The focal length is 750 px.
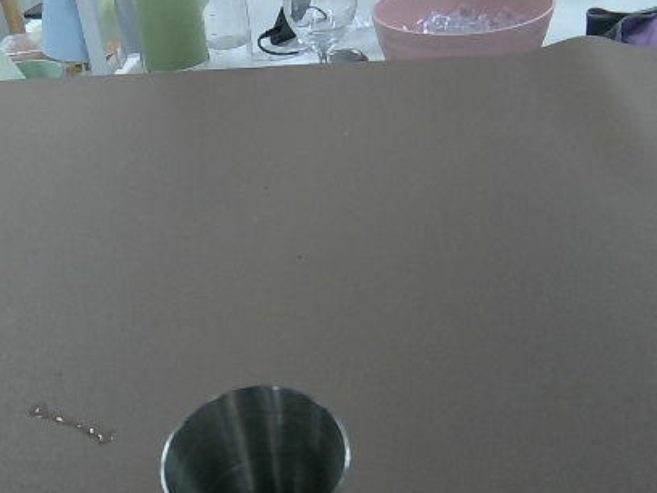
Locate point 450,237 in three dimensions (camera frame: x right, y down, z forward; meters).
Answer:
(0.073, -0.005, 0.465)

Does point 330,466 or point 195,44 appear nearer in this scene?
point 330,466

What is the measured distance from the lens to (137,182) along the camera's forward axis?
1.829 ft

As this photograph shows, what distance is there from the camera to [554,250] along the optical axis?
446 mm

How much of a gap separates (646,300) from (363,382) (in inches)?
6.15

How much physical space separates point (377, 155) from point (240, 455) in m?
0.379

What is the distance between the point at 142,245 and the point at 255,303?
4.17 inches

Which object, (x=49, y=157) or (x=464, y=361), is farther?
(x=49, y=157)

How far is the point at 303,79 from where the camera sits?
2.285 feet

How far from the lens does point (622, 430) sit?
1.097ft

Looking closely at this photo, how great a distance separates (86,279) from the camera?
0.459 metres

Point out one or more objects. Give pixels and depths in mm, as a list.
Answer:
- pink bowl [462,13]: 921 mm

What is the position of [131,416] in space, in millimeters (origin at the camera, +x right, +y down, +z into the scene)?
(-96, 83, 359)

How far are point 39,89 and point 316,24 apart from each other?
289 mm

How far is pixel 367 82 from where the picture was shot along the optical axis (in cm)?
67.5

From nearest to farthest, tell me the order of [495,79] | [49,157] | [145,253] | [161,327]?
[161,327] < [145,253] < [49,157] < [495,79]

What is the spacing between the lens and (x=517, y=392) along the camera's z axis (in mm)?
358

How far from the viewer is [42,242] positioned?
49.8 centimetres
